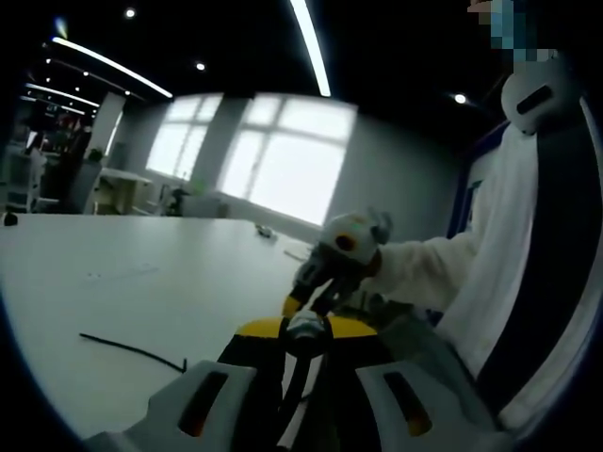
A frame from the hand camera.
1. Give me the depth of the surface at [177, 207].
approximately 2.658 meters
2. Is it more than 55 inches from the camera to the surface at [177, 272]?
no
